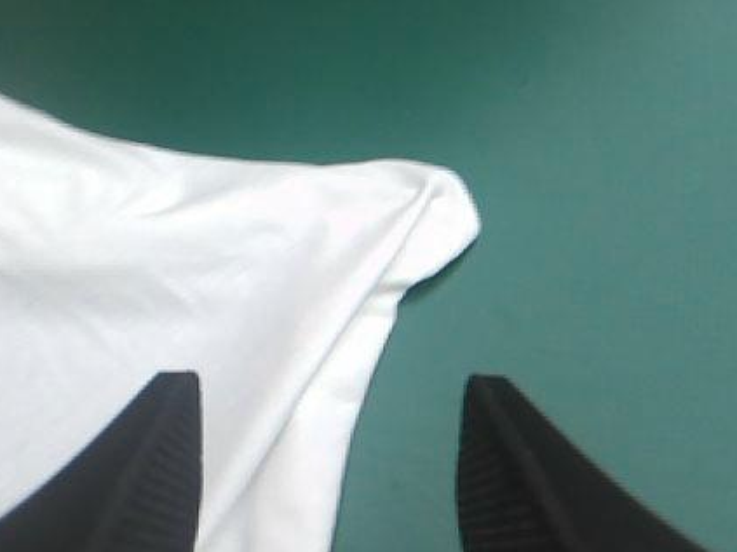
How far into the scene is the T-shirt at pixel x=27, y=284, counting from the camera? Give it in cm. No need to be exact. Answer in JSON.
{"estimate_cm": 46}
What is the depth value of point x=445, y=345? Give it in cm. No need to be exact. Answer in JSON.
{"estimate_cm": 45}
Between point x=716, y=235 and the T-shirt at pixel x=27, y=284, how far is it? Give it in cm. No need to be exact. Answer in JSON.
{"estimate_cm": 37}
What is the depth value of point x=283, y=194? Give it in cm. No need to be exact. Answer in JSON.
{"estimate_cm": 48}
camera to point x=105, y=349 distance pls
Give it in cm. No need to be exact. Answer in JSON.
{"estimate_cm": 44}
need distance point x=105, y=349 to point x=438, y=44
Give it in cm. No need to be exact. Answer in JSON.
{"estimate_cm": 26}
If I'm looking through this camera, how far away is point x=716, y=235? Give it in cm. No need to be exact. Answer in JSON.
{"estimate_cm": 47}
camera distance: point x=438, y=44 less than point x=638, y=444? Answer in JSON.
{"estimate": false}
